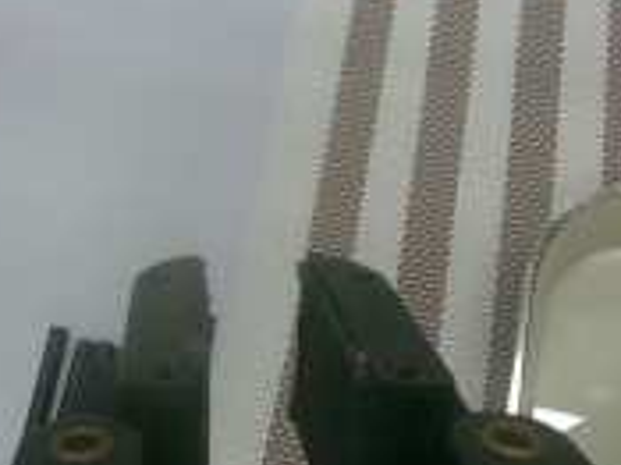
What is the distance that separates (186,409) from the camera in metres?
0.074

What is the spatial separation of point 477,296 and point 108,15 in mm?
130

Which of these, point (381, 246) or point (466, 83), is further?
point (466, 83)

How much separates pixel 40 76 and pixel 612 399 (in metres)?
0.167

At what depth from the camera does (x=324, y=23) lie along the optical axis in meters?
0.223

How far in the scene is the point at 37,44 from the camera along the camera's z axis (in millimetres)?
219

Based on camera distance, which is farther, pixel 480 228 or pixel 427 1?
pixel 427 1

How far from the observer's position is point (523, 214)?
0.199m

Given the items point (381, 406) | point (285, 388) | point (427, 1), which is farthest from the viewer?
point (427, 1)

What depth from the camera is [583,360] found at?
7.20 inches

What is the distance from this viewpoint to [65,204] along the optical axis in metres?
0.197

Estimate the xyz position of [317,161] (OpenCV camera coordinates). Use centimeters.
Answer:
(0.1, -1.8, 20.4)

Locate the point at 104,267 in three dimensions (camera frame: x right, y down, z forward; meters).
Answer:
(-0.052, 0.009, 0.190)

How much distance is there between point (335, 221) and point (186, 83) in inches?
2.30

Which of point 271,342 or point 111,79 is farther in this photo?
point 111,79

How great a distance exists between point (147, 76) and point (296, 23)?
0.045 metres

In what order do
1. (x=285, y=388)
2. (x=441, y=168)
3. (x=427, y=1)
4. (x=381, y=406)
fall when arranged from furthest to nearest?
(x=427, y=1)
(x=441, y=168)
(x=285, y=388)
(x=381, y=406)

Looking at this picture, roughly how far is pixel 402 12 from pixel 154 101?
7.3 centimetres

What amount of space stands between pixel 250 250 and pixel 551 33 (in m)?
0.102

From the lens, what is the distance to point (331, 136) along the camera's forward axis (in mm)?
207

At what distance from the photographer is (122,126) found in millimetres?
208

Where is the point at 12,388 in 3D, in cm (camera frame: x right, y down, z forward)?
(-7.2, 3.8, 17.6)

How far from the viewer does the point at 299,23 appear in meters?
0.223
